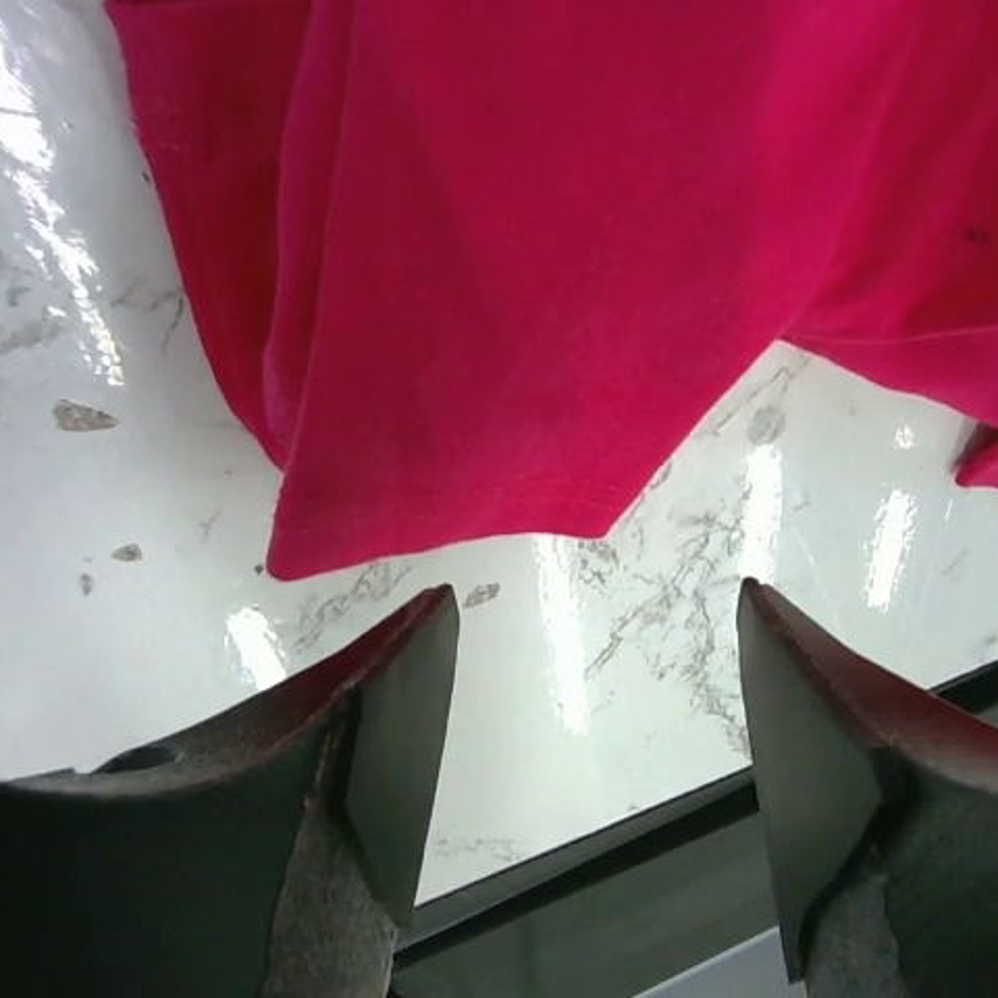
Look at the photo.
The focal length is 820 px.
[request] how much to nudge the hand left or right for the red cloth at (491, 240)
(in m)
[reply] 0.017 m left
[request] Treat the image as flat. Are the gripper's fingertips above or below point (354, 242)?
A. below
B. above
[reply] A
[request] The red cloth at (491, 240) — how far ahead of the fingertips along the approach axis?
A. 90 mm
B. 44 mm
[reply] B
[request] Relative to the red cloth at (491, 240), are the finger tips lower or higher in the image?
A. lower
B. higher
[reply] A
